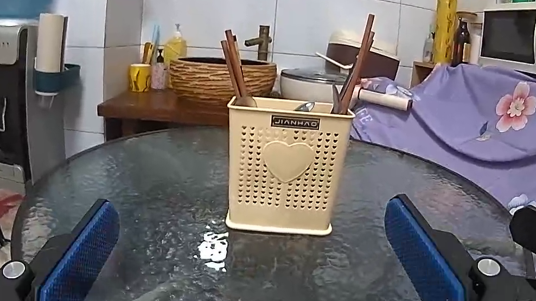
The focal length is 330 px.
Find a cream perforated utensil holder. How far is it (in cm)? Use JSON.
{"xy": [285, 153], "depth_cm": 37.0}
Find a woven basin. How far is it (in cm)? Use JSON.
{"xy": [197, 77], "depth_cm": 105.2}
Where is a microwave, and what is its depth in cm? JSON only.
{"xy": [525, 38], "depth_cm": 83.0}
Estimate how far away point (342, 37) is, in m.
1.27
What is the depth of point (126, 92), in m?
1.25
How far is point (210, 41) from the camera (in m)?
1.44
